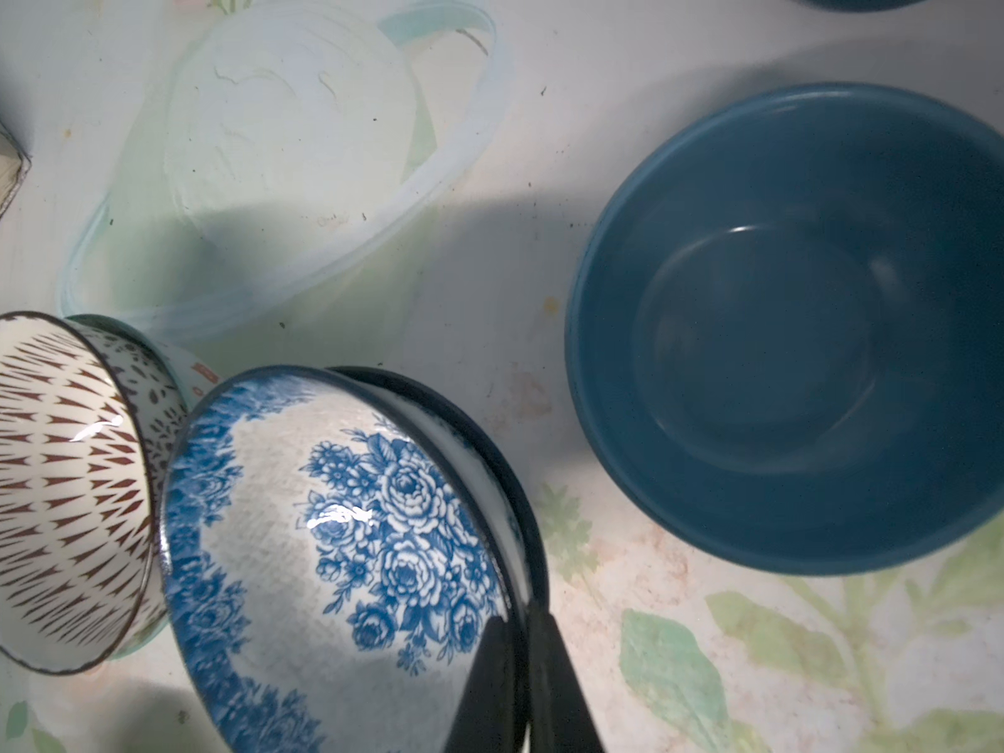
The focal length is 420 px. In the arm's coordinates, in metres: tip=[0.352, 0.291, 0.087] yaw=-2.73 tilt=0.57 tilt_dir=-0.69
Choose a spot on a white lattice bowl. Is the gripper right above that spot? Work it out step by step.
White lattice bowl: at (62, 411)
Spot straight below the gripper: (561, 530)
Offset right in the picture ≈ -0.196 m
Offset up in the picture ≈ 0.043 m
Picture right, in the arm's axes = (cos(yaw), sin(yaw)) = (cos(-2.73), sin(-2.73)) = (-0.916, -0.400)
Picture up, in the arm's axes = (-sin(yaw), cos(yaw)) = (0.400, -0.916)
Move = offset right × picture right + offset up × picture up = -0.196 × (-0.916, -0.400) + 0.043 × (0.400, -0.916) = (0.197, 0.039) m
New position = tip + move = (0.352, 0.291) + (0.197, 0.039) = (0.549, 0.330) m
Distance to move = √(0.197² + 0.039²) = 0.201 m
Lined up (within 0.02 m)? 0.201 ≥ 0.02, so no
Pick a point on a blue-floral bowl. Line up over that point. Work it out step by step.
Blue-floral bowl: at (338, 582)
Spot straight below the gripper: (561, 530)
Offset right in the picture ≈ -0.067 m
Offset up in the picture ≈ -0.008 m
Picture right, in the arm's axes = (cos(yaw), sin(yaw)) = (cos(-2.73), sin(-2.73)) = (-0.916, -0.400)
Picture up, in the arm's axes = (-sin(yaw), cos(yaw)) = (0.400, -0.916)
Move = offset right × picture right + offset up × picture up = -0.067 × (-0.916, -0.400) + (-0.008) × (0.400, -0.916) = (0.058, 0.034) m
New position = tip + move = (0.352, 0.291) + (0.058, 0.034) = (0.410, 0.325) m
Distance to move = √(0.058² + 0.034²) = 0.067 m
Lined up to begin with (within 0.02 m)? 0.067 ≥ 0.02, so no
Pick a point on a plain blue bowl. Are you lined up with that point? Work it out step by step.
Plain blue bowl: at (832, 307)
Spot straight below the gripper: (561, 530)
Offset right in the picture ≈ 0.090 m
Offset up in the picture ≈ 0.077 m
Picture right, in the arm's axes = (cos(yaw), sin(yaw)) = (cos(-2.73), sin(-2.73)) = (-0.916, -0.400)
Picture up, in the arm's axes = (-sin(yaw), cos(yaw)) = (0.400, -0.916)
Move = offset right × picture right + offset up × picture up = 0.090 × (-0.916, -0.400) + 0.077 × (0.400, -0.916) = (-0.052, -0.107) m
New position = tip + move = (0.352, 0.291) + (-0.052, -0.107) = (0.300, 0.184) m
Distance to move = √((-0.052)² + (-0.107)²) = 0.119 m
Lined up (within 0.02 m)? 0.119 ≥ 0.02, so no
